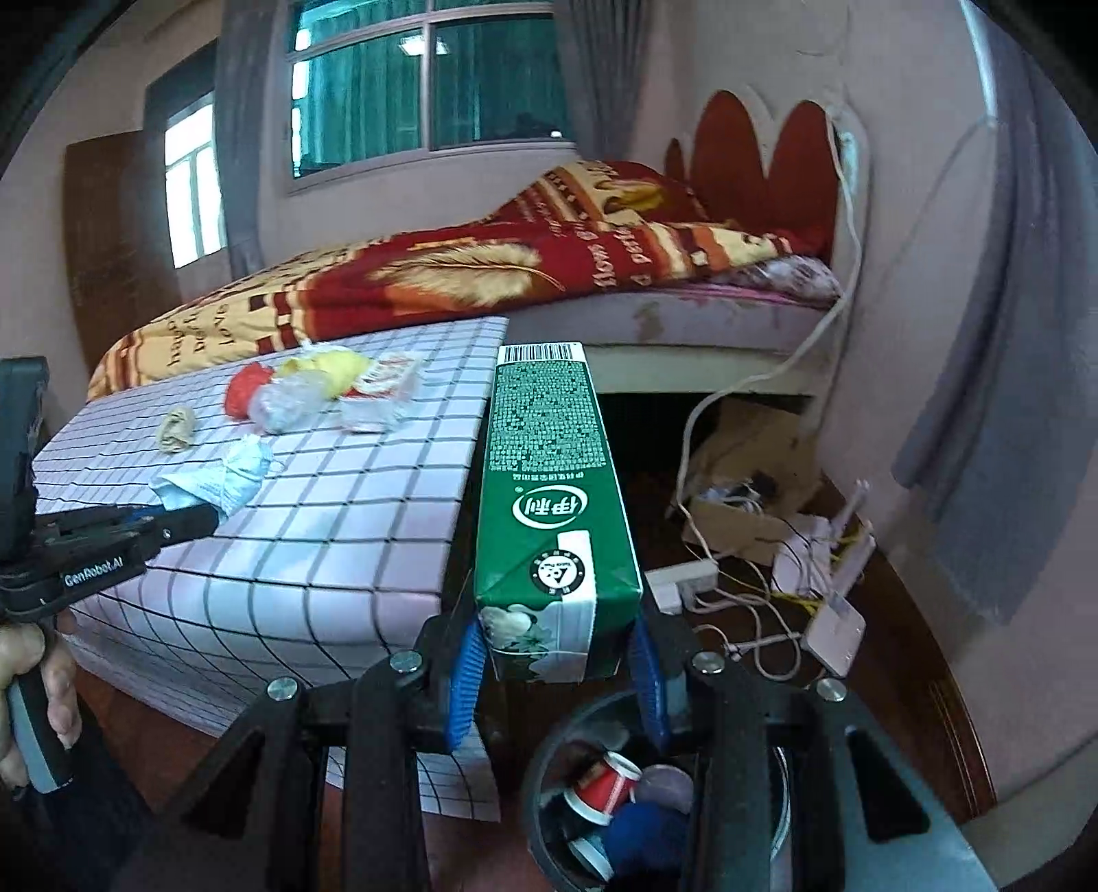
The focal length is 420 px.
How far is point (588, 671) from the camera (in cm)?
10.7
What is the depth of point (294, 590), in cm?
21.1
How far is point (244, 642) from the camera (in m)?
0.212
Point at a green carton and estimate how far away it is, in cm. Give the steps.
Position in the image: (549, 495)
Endpoints: (479, 515), (623, 510)
Size in the image = √((623 - 479)² + (515 - 510)²) = 144 px
Actual size ≈ 3.6 cm
Distance from the camera = focal length · actual size / size in the image = 420 · 3.6 / 144 = 10.5 cm
